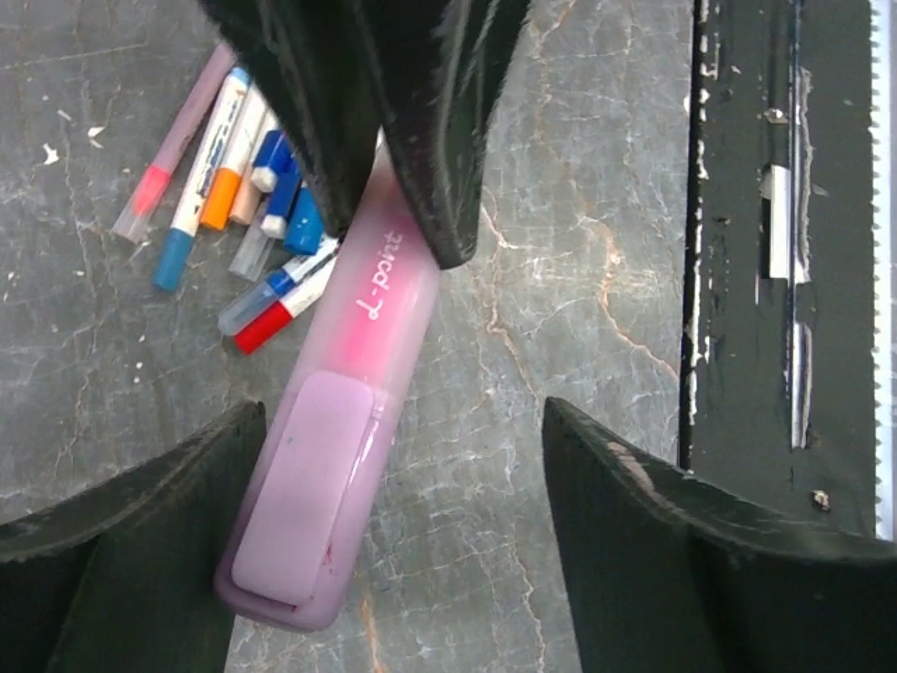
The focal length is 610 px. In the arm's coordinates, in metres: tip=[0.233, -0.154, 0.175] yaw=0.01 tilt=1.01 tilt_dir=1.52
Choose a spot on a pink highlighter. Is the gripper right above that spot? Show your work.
Pink highlighter: at (288, 564)
Going straight down, the gripper lands at: (402, 413)
Gap right in the image ≈ -0.022 m
Gap up in the image ≈ -0.025 m
Image right, in the arm's axes = (cos(yaw), sin(yaw)) = (cos(0.01), sin(0.01)) = (1.000, 0.010)
Image up, in the arm's axes = (-sin(yaw), cos(yaw)) = (-0.010, 1.000)
Move = gap right × image right + gap up × image up = -0.022 × (1.000, 0.010) + (-0.025) × (-0.010, 1.000) = (-0.022, -0.025) m
Goal = tip + move = (0.233, -0.154) + (-0.022, -0.025) = (0.211, -0.179) m
Length of the move = √((-0.022)² + (-0.025)²) = 0.033 m
Lined up (within 0.02 m)? 0.033 ≥ 0.02, so no
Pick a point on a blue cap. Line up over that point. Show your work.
Blue cap: at (180, 241)
Going straight down, the gripper lands at: (402, 413)
Gap right in the image ≈ -0.100 m
Gap up in the image ≈ 0.087 m
Image right, in the arm's axes = (cos(yaw), sin(yaw)) = (cos(0.01), sin(0.01)) = (1.000, 0.010)
Image up, in the arm's axes = (-sin(yaw), cos(yaw)) = (-0.010, 1.000)
Move = gap right × image right + gap up × image up = -0.100 × (1.000, 0.010) + 0.087 × (-0.010, 1.000) = (-0.101, 0.086) m
Goal = tip + move = (0.233, -0.154) + (-0.101, 0.086) = (0.132, -0.068) m
Length of the move = √((-0.101)² + 0.086²) = 0.133 m
Lined up already (within 0.02 m)? 0.133 ≥ 0.02, so no
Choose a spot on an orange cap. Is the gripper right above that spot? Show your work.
Orange cap: at (224, 185)
Going straight down, the gripper lands at: (402, 413)
Gap right in the image ≈ -0.079 m
Gap up in the image ≈ 0.116 m
Image right, in the arm's axes = (cos(yaw), sin(yaw)) = (cos(0.01), sin(0.01)) = (1.000, 0.010)
Image up, in the arm's axes = (-sin(yaw), cos(yaw)) = (-0.010, 1.000)
Move = gap right × image right + gap up × image up = -0.079 × (1.000, 0.010) + 0.116 × (-0.010, 1.000) = (-0.080, 0.115) m
Goal = tip + move = (0.233, -0.154) + (-0.080, 0.115) = (0.153, -0.039) m
Length of the move = √((-0.080)² + 0.115²) = 0.140 m
Lined up (within 0.02 m)? 0.140 ≥ 0.02, so no
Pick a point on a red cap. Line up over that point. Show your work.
Red cap: at (275, 318)
Going straight down, the gripper lands at: (402, 413)
Gap right in the image ≈ -0.053 m
Gap up in the image ≈ 0.049 m
Image right, in the arm's axes = (cos(yaw), sin(yaw)) = (cos(0.01), sin(0.01)) = (1.000, 0.010)
Image up, in the arm's axes = (-sin(yaw), cos(yaw)) = (-0.010, 1.000)
Move = gap right × image right + gap up × image up = -0.053 × (1.000, 0.010) + 0.049 × (-0.010, 1.000) = (-0.053, 0.048) m
Goal = tip + move = (0.233, -0.154) + (-0.053, 0.048) = (0.180, -0.106) m
Length of the move = √((-0.053)² + 0.048²) = 0.072 m
Lined up already (within 0.02 m)? 0.072 ≥ 0.02, so no
